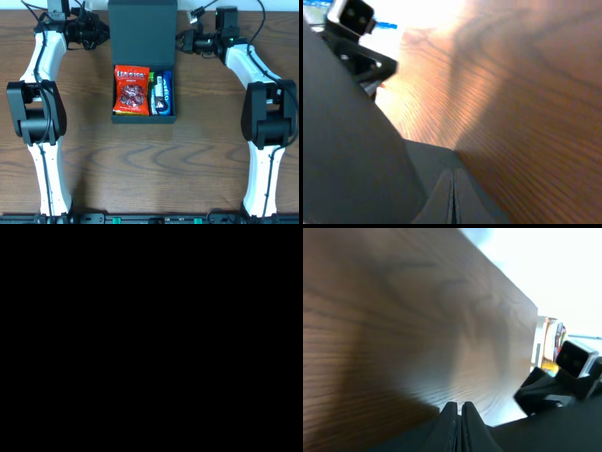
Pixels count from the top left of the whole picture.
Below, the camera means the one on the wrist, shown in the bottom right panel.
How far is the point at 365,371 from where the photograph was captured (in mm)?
199

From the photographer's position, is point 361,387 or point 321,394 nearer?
point 321,394

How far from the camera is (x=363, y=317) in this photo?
190 mm

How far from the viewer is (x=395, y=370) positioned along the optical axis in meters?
0.232

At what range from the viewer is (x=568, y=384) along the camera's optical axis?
272 millimetres

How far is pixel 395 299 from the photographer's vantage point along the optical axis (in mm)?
219

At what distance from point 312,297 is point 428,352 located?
153 millimetres

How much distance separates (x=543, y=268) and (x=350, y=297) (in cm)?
50.2

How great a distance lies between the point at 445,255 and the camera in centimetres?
28.3

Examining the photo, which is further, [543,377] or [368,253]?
[543,377]

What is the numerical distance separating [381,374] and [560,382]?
237mm

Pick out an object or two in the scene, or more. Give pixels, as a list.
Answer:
- dark lid (581, 427)

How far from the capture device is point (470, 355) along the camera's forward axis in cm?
39.2

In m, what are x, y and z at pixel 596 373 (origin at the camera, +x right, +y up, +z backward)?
(0.187, -0.044, -0.256)

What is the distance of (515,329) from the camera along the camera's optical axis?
2.102ft

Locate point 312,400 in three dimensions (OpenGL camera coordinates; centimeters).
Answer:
(-11.1, -4.7, -16.1)

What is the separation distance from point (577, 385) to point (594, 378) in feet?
0.075
